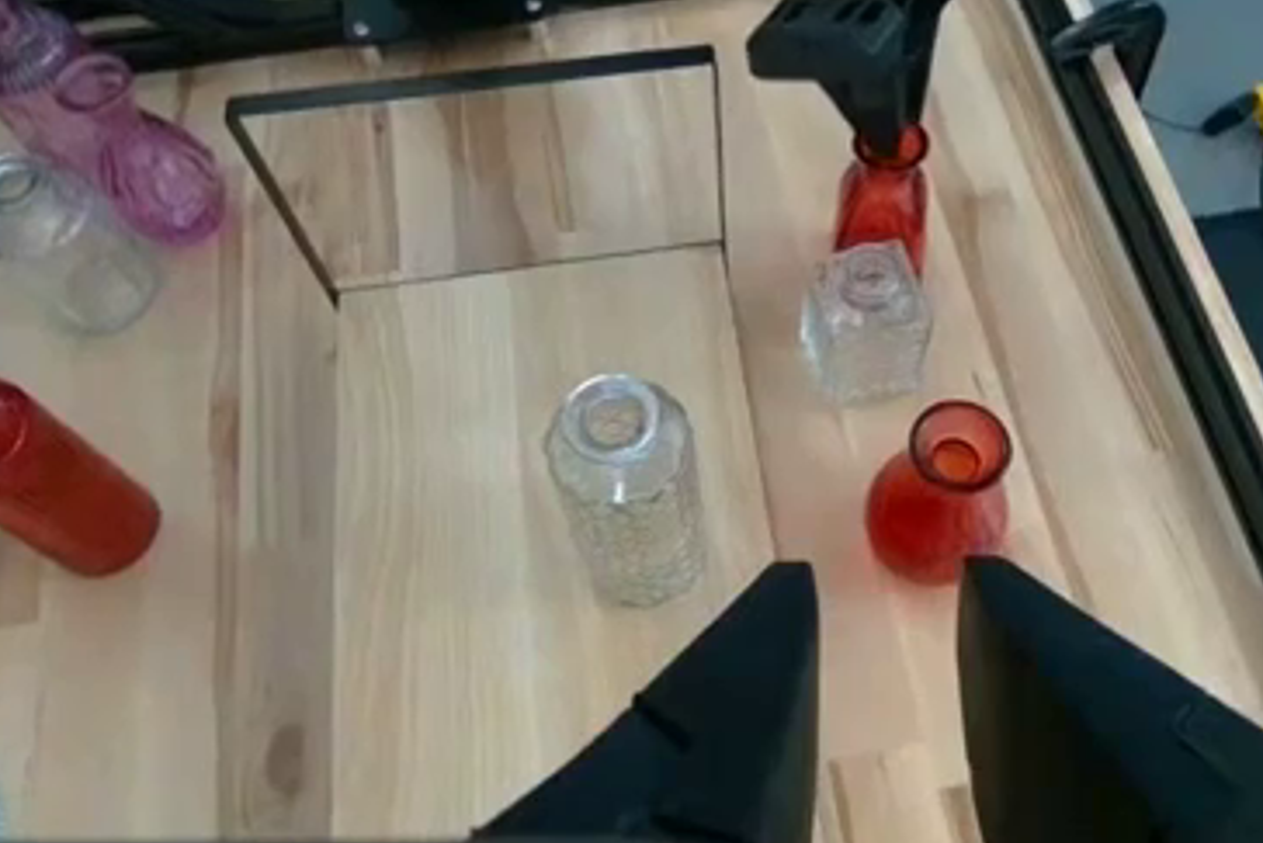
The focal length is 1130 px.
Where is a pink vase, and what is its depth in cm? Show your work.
Location: (161, 182)
Edge pixels: (101, 187), (168, 122)
Apparent size = √((168 - 101)² + (187 - 122)²) = 93 px
Physical size ≈ 4.9 cm
Distance = focal length × physical size / apparent size = 1130 × 4.9 / 93 = 59.5 cm
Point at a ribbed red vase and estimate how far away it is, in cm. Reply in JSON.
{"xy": [886, 185], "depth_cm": 56.1}
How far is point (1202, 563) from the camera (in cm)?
56.2
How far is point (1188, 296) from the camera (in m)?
0.626
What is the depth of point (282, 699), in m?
0.524
